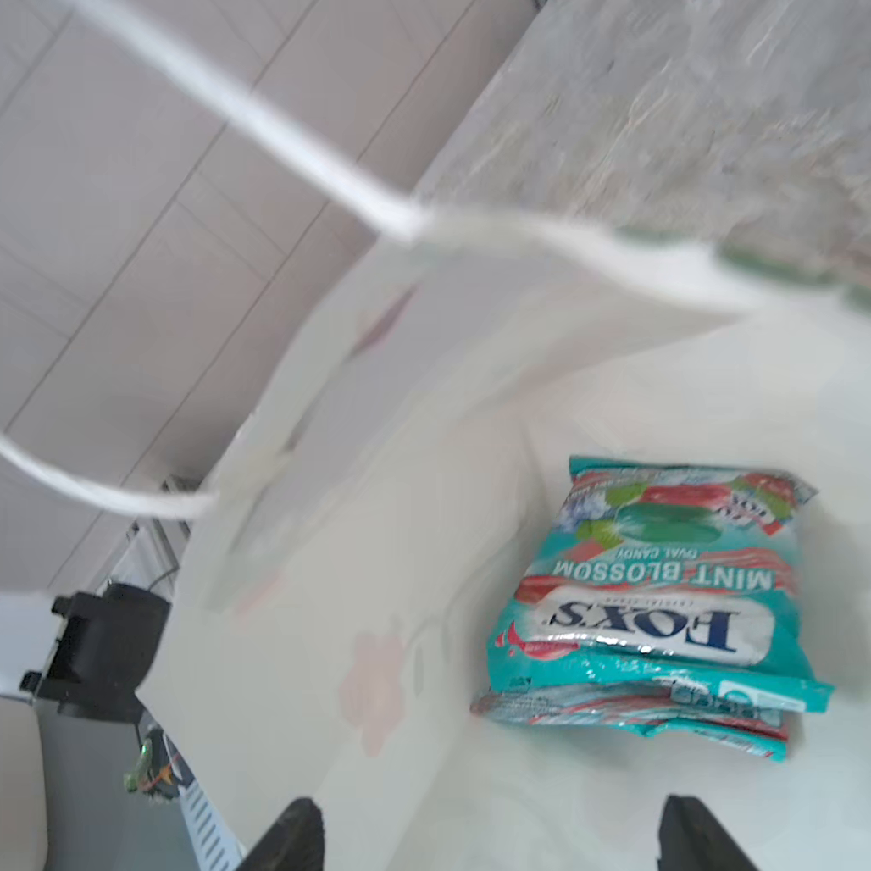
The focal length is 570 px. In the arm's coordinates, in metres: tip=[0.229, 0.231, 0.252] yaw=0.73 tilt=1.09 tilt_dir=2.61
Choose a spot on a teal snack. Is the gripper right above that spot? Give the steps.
Teal snack: pixel (657, 587)
Where the gripper would land: (735, 853)
Gap right in the image ≈ 0.003 m
Gap up in the image ≈ 0.091 m
Image right, in the arm's axes = (cos(yaw), sin(yaw)) = (cos(0.73), sin(0.73)) = (0.745, 0.667)
Image up, in the arm's axes = (-sin(yaw), cos(yaw)) = (-0.667, 0.745)
Move = gap right × image right + gap up × image up = 0.003 × (0.745, 0.667) + 0.091 × (-0.667, 0.745) = (-0.058, 0.070) m
Goal = tip + move = (0.229, 0.231) + (-0.058, 0.070) = (0.171, 0.301) m
Distance to move = √((-0.058)² + 0.070²) = 0.091 m
Lined up (within 0.02 m)? 0.091 ≥ 0.02, so no
